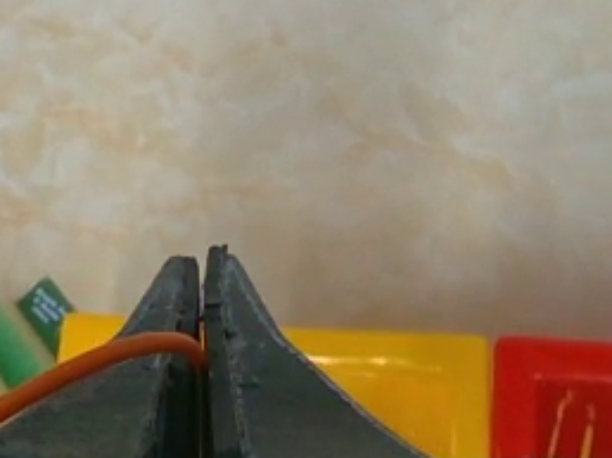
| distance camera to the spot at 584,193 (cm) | 31.7 |
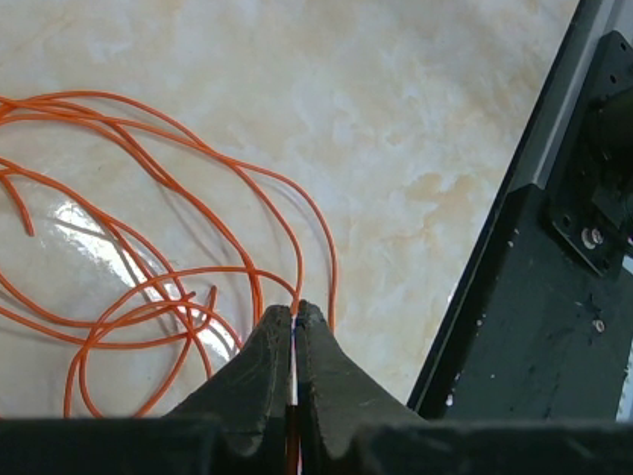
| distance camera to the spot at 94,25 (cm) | 22.7 |
